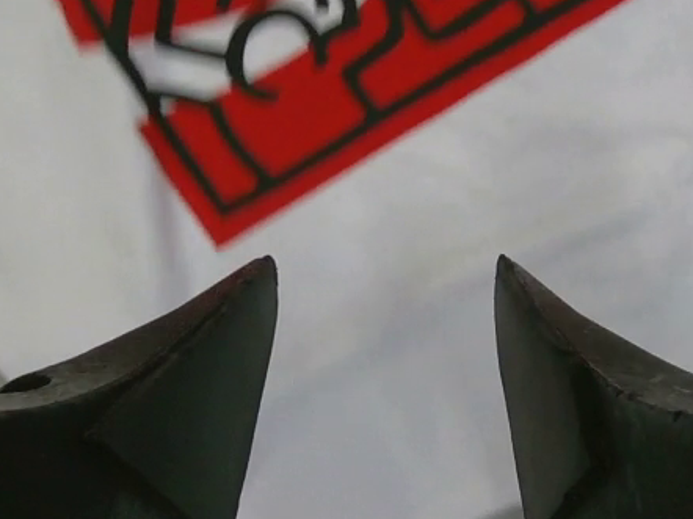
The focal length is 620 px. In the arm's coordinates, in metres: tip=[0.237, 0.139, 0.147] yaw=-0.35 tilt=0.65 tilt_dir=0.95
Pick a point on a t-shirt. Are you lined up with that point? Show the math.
T-shirt: pixel (377, 57)
Spot straight below the gripper: (337, 166)
Gap right in the picture ≈ 0.019 m
Gap up in the picture ≈ 0.048 m
Picture right, in the arm's axes = (cos(yaw), sin(yaw)) = (cos(-0.35), sin(-0.35)) = (0.939, -0.343)
Picture up, in the arm's axes = (-sin(yaw), cos(yaw)) = (0.343, 0.939)
Move = gap right × picture right + gap up × picture up = 0.019 × (0.939, -0.343) + 0.048 × (0.343, 0.939) = (0.034, 0.039) m
Goal = tip + move = (0.237, 0.139) + (0.034, 0.039) = (0.271, 0.178) m
Length of the move = √(0.034² + 0.039²) = 0.052 m
Lined up (within 0.02 m)? 0.052 ≥ 0.02, so no
